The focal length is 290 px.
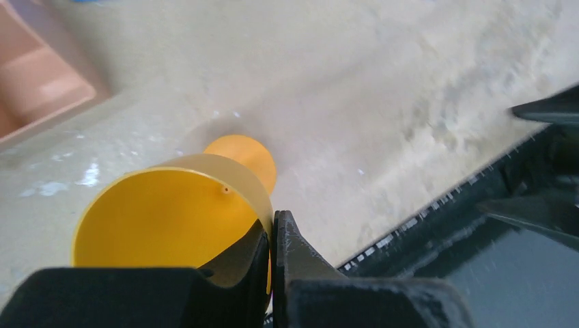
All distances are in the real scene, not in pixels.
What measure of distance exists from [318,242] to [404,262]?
0.435 ft

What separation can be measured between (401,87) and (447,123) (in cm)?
8.6

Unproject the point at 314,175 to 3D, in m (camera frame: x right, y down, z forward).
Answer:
(0.024, 0.011, 0.350)

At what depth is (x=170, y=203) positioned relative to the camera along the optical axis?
0.517 ft

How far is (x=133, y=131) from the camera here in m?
0.290

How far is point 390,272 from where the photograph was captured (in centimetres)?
40.1

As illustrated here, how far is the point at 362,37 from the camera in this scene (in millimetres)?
334

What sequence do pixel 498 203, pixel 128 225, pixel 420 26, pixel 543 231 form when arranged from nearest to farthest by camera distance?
pixel 128 225
pixel 543 231
pixel 498 203
pixel 420 26

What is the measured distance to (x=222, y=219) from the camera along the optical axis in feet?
0.590

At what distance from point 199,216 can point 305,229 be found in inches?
8.10

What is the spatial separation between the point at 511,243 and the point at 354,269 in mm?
266

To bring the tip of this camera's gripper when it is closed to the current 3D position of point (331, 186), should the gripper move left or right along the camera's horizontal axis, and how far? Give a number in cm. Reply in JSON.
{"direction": "right", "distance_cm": 5.4}

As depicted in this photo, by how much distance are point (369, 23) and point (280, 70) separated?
4.66 inches

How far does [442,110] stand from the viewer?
38.0 cm

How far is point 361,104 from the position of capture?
13.72 inches

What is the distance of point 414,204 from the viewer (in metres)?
0.396

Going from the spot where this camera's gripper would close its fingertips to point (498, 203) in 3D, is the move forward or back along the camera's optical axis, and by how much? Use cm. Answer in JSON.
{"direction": "forward", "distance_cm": 8.9}

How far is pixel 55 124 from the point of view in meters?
0.267

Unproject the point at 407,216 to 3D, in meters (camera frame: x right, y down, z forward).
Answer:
(0.155, 0.067, 0.397)

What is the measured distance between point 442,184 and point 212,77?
32.8 centimetres

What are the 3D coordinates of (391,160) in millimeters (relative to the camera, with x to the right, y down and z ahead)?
(125, -7, 374)

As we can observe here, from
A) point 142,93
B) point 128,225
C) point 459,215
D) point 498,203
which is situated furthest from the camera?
point 459,215

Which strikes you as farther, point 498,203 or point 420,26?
point 420,26

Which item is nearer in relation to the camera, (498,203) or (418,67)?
(498,203)

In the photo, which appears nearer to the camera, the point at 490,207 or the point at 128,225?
the point at 128,225

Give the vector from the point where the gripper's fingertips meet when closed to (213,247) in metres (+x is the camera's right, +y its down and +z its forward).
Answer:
(-0.039, 0.022, 0.024)

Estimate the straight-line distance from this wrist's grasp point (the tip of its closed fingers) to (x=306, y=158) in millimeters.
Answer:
200
